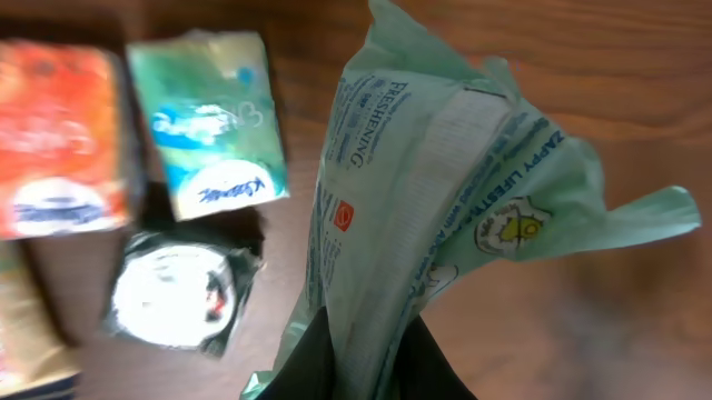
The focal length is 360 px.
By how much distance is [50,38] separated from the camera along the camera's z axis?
0.488 ft

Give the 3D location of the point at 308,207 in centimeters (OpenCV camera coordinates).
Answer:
(-2.9, 0.4, 20.7)

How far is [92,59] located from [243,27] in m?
0.064

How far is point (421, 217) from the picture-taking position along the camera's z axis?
72mm

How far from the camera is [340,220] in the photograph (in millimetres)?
85

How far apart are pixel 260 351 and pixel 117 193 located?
0.133 meters

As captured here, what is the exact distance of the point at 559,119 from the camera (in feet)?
0.787

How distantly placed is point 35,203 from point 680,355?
22.24 inches

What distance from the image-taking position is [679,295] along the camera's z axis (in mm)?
353

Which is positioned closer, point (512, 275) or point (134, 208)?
point (134, 208)

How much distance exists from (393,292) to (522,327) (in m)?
0.274

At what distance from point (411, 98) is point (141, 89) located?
0.108 metres

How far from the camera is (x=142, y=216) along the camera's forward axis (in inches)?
7.06

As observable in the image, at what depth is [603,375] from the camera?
35.9 cm

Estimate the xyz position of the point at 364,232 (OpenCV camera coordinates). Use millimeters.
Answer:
(1, 7, 79)

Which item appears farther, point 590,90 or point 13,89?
point 590,90

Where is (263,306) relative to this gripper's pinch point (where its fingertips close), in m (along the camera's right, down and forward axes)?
(-0.057, 0.030, 0.123)

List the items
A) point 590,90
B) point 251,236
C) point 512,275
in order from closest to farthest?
point 251,236 < point 590,90 < point 512,275

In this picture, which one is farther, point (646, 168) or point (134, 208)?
point (646, 168)

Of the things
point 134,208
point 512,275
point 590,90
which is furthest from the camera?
point 512,275

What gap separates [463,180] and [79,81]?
14.5cm

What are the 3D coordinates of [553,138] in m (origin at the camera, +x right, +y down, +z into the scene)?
(0.040, -0.013, 0.074)

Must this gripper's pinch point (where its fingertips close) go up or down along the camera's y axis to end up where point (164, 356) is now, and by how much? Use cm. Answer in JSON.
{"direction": "down", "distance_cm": 5.7}

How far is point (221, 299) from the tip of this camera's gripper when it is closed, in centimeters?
10.5

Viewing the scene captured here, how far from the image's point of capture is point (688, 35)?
0.824 feet

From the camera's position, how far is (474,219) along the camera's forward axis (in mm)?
76

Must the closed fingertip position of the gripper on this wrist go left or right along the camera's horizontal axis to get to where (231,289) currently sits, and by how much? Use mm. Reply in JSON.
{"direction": "left", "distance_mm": 61}
